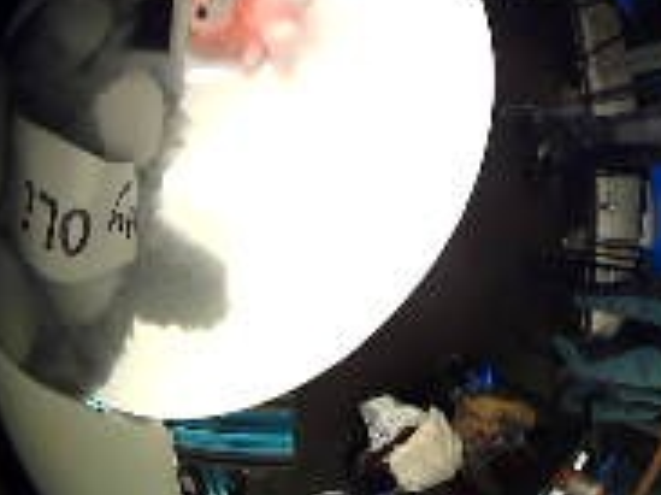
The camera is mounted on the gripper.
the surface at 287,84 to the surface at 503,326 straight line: 160.7 centimetres
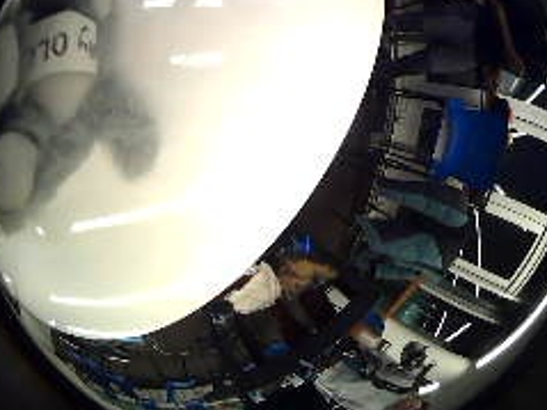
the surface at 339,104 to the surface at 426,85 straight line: 232.9 centimetres
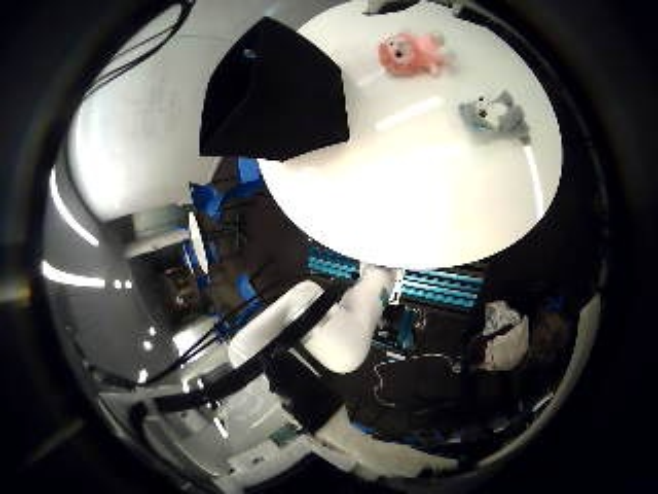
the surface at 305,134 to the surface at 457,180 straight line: 34.5 centimetres
